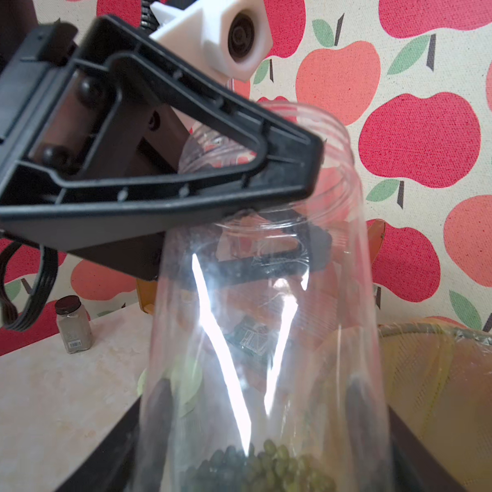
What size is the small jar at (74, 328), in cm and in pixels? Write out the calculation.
Actual size ≈ 11.2 cm
Opposite edges: (67, 296), (80, 351)
Size in the image = √((80 − 67)² + (351 − 296)²) = 57 px
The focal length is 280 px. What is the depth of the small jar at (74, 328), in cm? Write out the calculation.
Distance from the camera = focal length × actual size / size in the image = 280 × 11.2 / 57 = 55.0 cm
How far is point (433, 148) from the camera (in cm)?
44.1
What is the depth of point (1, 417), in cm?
45.9
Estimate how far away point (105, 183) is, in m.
0.064
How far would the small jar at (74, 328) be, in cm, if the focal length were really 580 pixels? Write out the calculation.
Distance from the camera = focal length × actual size / size in the image = 580 × 11.2 / 57 = 114.0 cm
